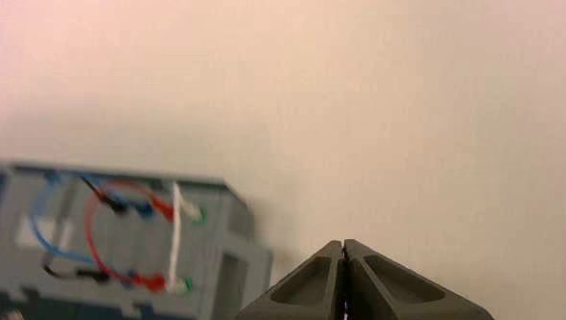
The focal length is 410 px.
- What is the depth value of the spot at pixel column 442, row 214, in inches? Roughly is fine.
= 15
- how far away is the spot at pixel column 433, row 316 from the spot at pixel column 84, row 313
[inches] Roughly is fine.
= 13
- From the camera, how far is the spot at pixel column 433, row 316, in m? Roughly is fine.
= 0.08
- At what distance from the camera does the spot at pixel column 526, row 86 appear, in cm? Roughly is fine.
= 42
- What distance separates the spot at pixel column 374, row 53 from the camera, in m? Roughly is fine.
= 0.46
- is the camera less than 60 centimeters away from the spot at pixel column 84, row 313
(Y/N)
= Y
